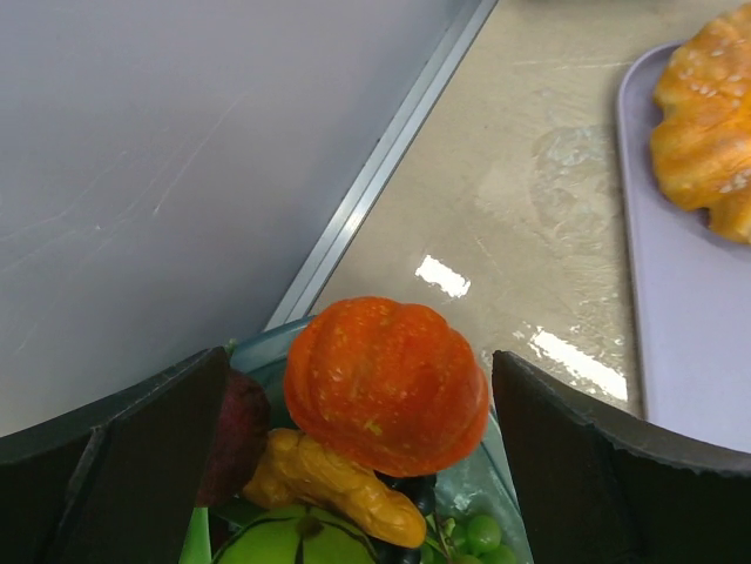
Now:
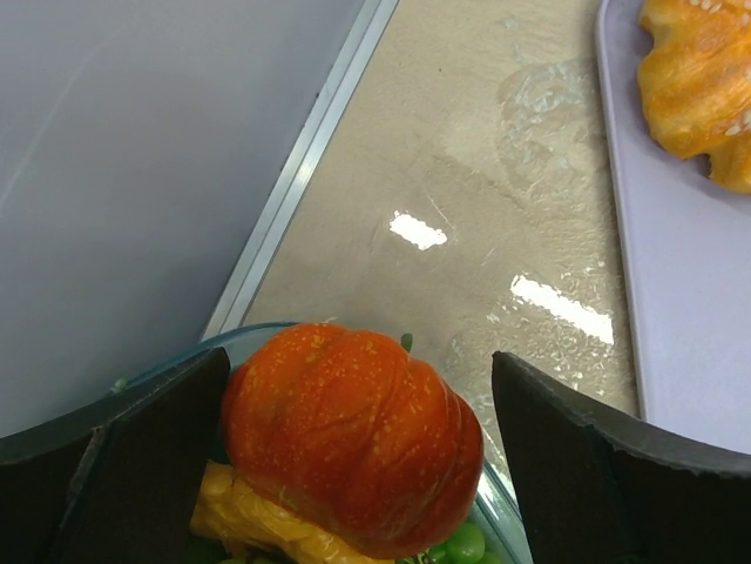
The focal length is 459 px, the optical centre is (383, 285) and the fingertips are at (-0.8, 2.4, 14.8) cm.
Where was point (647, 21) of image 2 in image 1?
[657, 100]
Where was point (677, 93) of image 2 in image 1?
[681, 157]
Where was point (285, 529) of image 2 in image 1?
[342, 479]
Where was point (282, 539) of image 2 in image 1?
[336, 491]
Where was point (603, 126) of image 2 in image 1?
[620, 180]
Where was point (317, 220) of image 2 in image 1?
[373, 241]
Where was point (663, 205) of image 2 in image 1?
[669, 248]
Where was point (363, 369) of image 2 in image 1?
[429, 331]
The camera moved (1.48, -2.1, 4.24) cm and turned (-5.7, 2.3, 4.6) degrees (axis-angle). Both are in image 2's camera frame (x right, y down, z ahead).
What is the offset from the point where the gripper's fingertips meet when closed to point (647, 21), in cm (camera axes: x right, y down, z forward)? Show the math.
Same point in image 1: (657, 100)
Lens distortion: small, but the parallax is too slight for a reliable depth
Depth by eye ≈ 20.5 cm
Right of the camera ≈ 12.0 cm
Down from the camera ≈ -12.0 cm
Offset = (right, down, depth) - fingertips = (12.0, -12.0, 20.5) - (-0.8, 2.4, 14.8) = (12.8, -14.4, 5.7) cm
Is that point where the fingertips would close? no
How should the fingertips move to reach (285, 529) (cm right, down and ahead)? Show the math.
Same point in image 1: (342, 479)
Lens distortion: small
With the camera's turn undone = (342, 479) rotated by (5.7, -2.3, -4.6) degrees = (339, 431)
Parallax in y = 431 - 529 = -98 px
Pixels from centre = 431 - 285 = 146 px
Depth = (focal length × move down - pixels from centre × move ahead) / parallax = (459 × (-2.1) - 146 × 4.24) / (-98) = (-963.9 - 619.04) / (-98) = -1582.94 / (-98) = 16.2 cm
Right of the camera = (x - centre x) × depth / focal length = (285 - 383) × 16.2 / 459 = -3.5 cm
Down from the camera = (y - centre y) × depth / focal length = (529 - 285) × 16.2 / 459 = 8.6 cm
Offset = (right, down, depth) - fingertips = (-3.5, 8.6, 16.2) - (-0.8, 2.4, 14.8) = (-2.7, 6.2, 1.4) cm
Is that point where the fingertips would close? no
